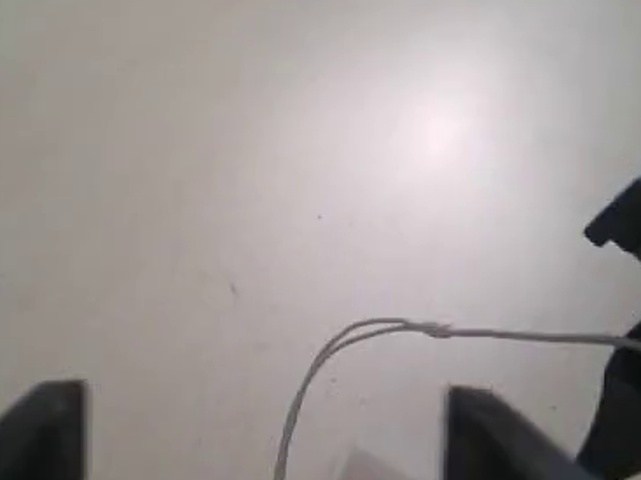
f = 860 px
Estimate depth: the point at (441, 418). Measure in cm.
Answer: 35.5 centimetres, roughly.
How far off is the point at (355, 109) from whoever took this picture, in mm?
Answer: About 499 millimetres.
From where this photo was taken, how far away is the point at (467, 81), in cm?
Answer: Its depth is about 57.0 centimetres.
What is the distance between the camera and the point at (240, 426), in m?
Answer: The point at (240, 426) sits about 0.319 metres away.
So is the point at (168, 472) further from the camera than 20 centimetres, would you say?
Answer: yes
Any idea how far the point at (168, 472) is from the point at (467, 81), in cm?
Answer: roughly 36.2 centimetres
